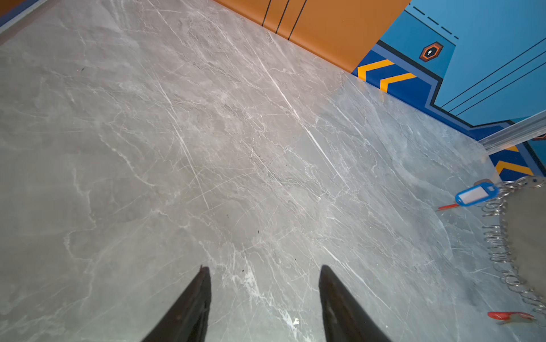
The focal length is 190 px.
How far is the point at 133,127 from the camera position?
0.784ft

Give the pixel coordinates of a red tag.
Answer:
(508, 316)

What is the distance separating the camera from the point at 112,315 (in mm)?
166

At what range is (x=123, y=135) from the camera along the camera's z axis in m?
0.23

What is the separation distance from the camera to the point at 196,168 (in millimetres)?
247

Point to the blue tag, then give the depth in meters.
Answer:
[475, 194], 0.294 meters

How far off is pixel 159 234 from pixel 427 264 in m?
0.42

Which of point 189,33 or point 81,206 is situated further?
point 189,33

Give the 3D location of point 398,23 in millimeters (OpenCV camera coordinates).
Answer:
(308, -311, 442)

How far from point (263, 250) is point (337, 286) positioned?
0.17 metres

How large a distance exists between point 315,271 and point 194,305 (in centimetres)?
21.5

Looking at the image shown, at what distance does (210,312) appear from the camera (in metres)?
0.19

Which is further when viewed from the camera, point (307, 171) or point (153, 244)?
point (307, 171)

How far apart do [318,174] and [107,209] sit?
0.28m

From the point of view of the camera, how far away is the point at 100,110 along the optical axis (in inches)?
9.16

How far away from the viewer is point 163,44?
1.023 feet

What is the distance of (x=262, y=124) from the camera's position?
320 millimetres

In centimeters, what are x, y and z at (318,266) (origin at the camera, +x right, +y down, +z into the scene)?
(7.0, 12.3, 25.3)

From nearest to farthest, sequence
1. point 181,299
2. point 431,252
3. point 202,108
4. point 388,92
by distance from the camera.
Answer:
1. point 181,299
2. point 202,108
3. point 431,252
4. point 388,92

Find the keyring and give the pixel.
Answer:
[529, 236]
